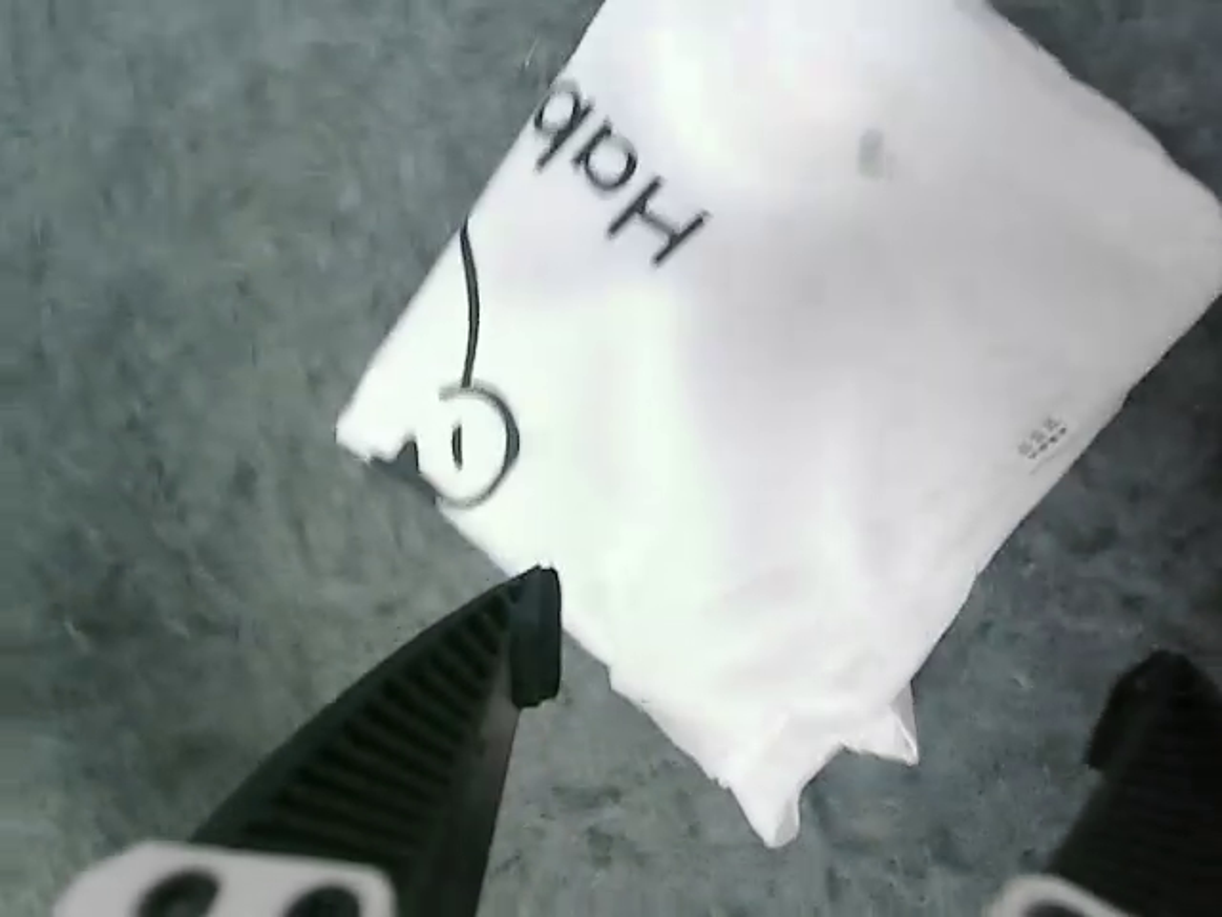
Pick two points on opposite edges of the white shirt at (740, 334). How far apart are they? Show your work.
True size ≈ 16.0 cm
Edge pixels: (494, 174), (1022, 518)
Size in pixels = √((1022 - 494)² + (518 - 174)²) = 630 px
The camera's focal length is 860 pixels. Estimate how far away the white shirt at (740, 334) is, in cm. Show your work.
Depth = focal length · true size / size in pixels = 860 · 16.0 / 630 = 21.8 cm
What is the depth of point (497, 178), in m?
0.23
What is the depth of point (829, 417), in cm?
21.3
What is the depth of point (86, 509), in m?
0.26
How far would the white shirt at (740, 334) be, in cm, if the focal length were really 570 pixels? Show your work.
Depth = focal length · true size / size in pixels = 570 · 16.0 / 630 = 14.5 cm
